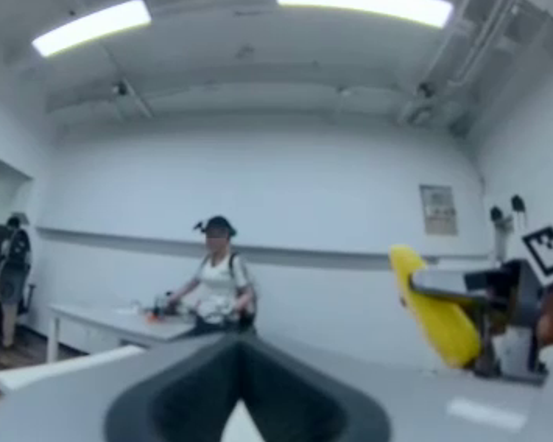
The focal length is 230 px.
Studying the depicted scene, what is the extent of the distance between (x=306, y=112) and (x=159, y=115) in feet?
6.01

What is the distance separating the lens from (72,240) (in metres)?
2.28

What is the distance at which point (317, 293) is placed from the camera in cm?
217.3

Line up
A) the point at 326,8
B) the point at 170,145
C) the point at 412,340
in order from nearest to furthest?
1. the point at 326,8
2. the point at 412,340
3. the point at 170,145

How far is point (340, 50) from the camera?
204.6 cm

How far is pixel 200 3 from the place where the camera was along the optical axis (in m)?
1.45

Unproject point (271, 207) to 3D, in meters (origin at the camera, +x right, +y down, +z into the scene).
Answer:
(-0.043, -0.130, 2.300)

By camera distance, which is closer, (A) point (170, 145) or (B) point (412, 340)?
(B) point (412, 340)

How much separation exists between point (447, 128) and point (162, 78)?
352.8 cm

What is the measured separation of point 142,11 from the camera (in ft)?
3.81

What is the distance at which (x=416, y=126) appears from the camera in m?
2.61

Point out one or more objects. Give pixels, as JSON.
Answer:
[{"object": "corn cob", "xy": [436, 307]}]

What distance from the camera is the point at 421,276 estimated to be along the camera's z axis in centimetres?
22.2

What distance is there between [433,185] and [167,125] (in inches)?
125.16

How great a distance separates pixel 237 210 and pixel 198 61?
1695 mm

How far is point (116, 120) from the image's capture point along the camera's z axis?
2.62m

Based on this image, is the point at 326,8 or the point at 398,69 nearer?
the point at 326,8

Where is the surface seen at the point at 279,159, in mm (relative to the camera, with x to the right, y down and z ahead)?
(41, -648, 2438)
